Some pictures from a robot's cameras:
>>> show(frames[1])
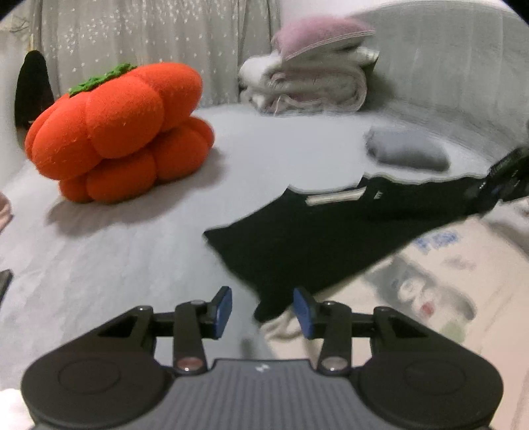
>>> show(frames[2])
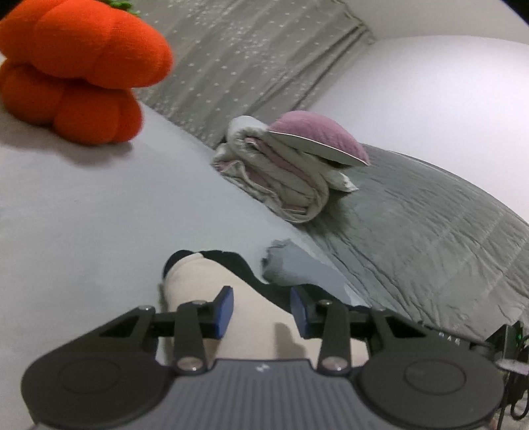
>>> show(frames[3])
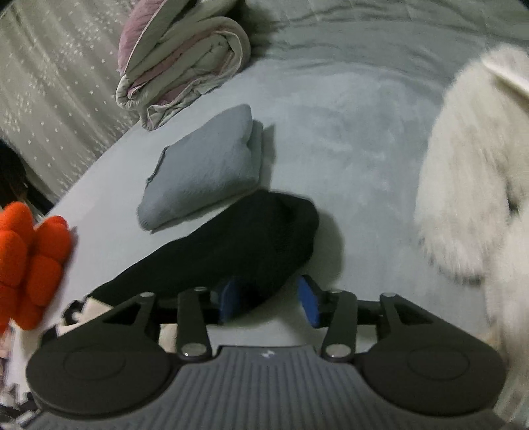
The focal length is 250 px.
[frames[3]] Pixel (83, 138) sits 177.6 cm from the camera.
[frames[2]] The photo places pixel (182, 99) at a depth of 195.1 cm.
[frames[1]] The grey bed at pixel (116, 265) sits 25.8 cm from the camera.
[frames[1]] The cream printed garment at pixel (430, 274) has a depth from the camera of 22.1 cm.
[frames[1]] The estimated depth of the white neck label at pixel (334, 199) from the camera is 35.8 cm.
